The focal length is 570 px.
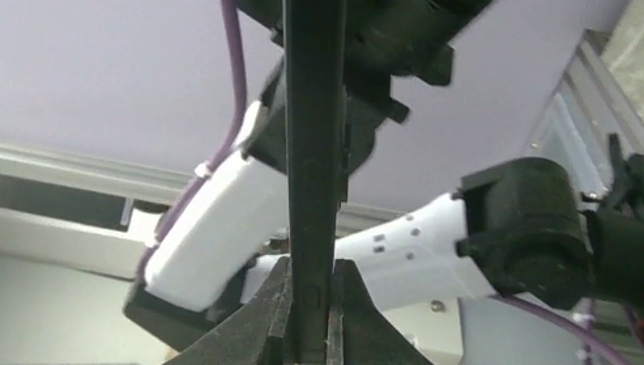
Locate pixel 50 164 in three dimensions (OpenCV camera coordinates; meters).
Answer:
(-0.348, -0.023, 0.736)

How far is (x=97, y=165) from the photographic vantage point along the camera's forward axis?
745mm

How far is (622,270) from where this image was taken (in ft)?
1.21

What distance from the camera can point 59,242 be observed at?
3.40m

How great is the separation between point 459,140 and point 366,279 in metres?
0.34

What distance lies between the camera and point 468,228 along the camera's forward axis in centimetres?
37.1

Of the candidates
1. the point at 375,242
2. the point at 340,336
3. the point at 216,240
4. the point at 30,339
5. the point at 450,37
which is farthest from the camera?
the point at 30,339

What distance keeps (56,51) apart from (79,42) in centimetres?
3.2

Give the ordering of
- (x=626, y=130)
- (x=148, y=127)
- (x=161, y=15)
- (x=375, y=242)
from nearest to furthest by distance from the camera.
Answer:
(x=375, y=242) → (x=626, y=130) → (x=161, y=15) → (x=148, y=127)

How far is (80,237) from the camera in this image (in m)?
3.37

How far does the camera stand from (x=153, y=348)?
3134 millimetres

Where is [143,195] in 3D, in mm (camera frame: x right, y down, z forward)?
(-234, 17, 749)

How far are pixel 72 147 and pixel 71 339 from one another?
8.865 ft

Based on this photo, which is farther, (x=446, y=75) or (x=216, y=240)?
(x=216, y=240)

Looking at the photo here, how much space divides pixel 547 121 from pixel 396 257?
34.3 cm

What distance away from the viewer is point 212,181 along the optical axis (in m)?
0.36

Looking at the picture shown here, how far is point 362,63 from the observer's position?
274mm

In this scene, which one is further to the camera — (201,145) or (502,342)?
(201,145)

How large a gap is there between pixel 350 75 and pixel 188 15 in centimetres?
40.3

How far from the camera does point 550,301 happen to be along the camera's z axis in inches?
14.47

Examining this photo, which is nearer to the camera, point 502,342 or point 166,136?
point 502,342

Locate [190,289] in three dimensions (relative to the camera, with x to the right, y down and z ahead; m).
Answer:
(-0.097, 0.079, 0.417)

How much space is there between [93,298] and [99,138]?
2.89m
